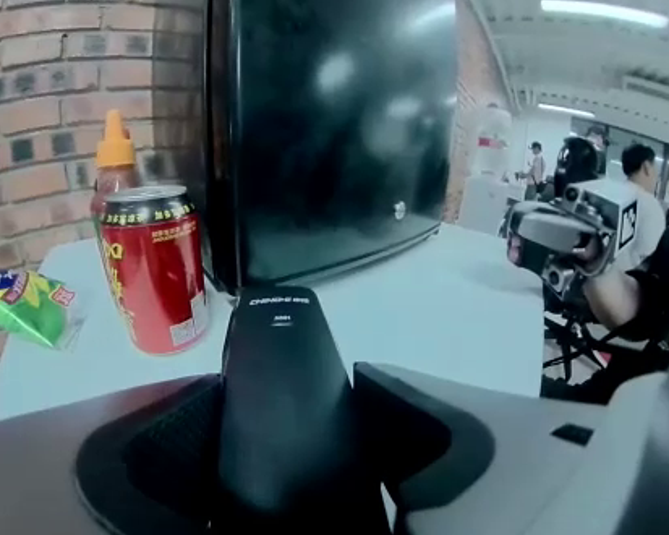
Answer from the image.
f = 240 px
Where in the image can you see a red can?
<154, 268>
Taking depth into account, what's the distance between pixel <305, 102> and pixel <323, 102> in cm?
1.9
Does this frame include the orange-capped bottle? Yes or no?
Yes.
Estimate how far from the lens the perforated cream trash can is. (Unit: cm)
Not visible.
